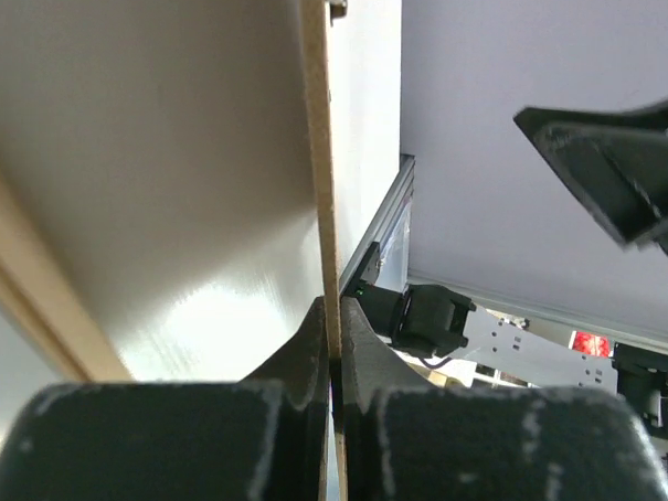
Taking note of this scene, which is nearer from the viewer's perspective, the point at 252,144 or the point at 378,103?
the point at 252,144

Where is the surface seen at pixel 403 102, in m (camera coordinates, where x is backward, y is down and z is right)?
(-0.692, -0.241, 0.112)

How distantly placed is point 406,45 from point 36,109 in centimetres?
57.8

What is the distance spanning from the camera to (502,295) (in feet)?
2.910

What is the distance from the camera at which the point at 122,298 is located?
0.696 ft

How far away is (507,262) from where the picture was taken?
0.828 metres

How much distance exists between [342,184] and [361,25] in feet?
0.518

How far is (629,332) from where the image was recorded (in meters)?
0.810

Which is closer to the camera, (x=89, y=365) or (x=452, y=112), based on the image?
(x=89, y=365)

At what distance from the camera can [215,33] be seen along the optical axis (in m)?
0.232

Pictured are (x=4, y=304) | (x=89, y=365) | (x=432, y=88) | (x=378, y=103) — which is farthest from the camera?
(x=432, y=88)

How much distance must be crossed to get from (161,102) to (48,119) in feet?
0.192

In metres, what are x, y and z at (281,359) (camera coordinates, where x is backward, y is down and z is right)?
(-0.090, 0.023, -0.011)

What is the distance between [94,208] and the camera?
18.7 centimetres

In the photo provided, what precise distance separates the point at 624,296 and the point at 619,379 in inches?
13.88

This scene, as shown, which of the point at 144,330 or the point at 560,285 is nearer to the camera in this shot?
the point at 144,330

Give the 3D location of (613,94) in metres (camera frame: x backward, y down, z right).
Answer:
(-0.570, -0.212, 0.379)

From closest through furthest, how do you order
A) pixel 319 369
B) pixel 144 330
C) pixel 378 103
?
pixel 319 369 → pixel 144 330 → pixel 378 103

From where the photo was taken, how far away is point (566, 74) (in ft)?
1.895

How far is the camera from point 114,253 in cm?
20.2

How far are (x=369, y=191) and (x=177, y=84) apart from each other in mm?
367

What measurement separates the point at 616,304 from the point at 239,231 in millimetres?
792

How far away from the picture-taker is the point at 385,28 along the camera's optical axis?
487 millimetres
